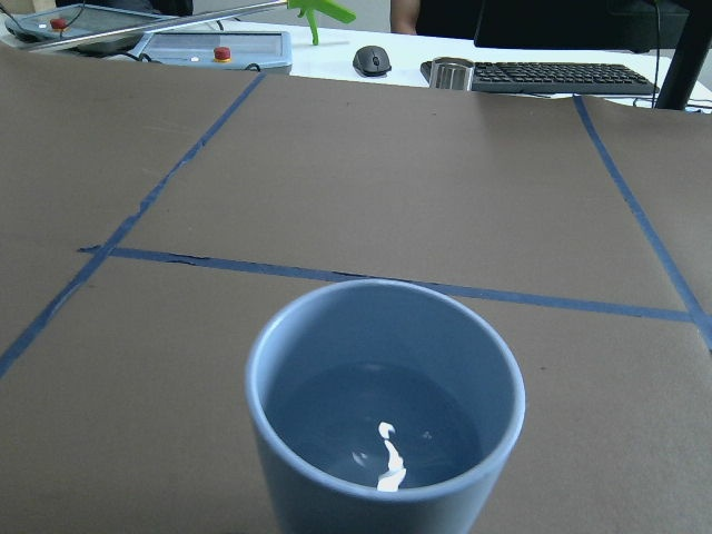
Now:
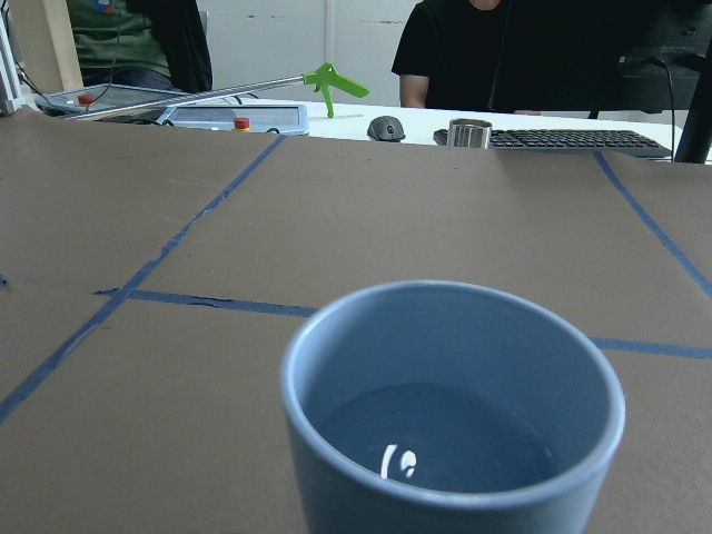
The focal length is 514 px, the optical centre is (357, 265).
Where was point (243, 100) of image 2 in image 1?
[224, 25]
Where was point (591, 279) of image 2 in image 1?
[550, 237]
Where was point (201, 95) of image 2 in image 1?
[181, 19]
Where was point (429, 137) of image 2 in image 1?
[416, 69]
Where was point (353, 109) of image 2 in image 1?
[339, 35]
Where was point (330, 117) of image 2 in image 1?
[316, 44]
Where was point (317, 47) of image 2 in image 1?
out of view
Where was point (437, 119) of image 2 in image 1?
[425, 49]
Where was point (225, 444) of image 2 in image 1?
[201, 397]
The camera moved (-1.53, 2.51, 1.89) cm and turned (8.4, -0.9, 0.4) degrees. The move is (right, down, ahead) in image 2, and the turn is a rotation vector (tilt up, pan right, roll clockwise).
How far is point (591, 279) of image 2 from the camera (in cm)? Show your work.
Match in image 1: (550, 237)
Lens distortion: small
With the camera's turn undone = (550, 237) rotated by (-8.4, 0.9, -0.4) degrees = (560, 311)
Shift in y = 311 - 279 = 32 px
Pixels from centre = 311 - 265 = 46 px
Depth = (focal length · move down - pixels from centre · move ahead) / shift = (514 · 2.51 - 46 · 1.89) / 32 = (1290.14 - 86.94) / 32 = 1203.2 / 32 = 37.6 cm
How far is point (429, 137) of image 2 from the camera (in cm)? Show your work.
Match in image 1: (416, 69)
Lens distortion: small
With the camera's turn undone = (416, 69) rotated by (-8.4, 0.9, -0.4) degrees = (420, 151)
Shift in y = 151 - 137 = 14 px
Pixels from centre = 151 - 265 = -114 px
Depth = (focal length · move down - pixels from centre · move ahead) / shift = (514 · 2.51 - (-114) · 1.89) / 14 = (1290.14 - (-215.46)) / 14 = 1505.6 / 14 = 107.5 cm
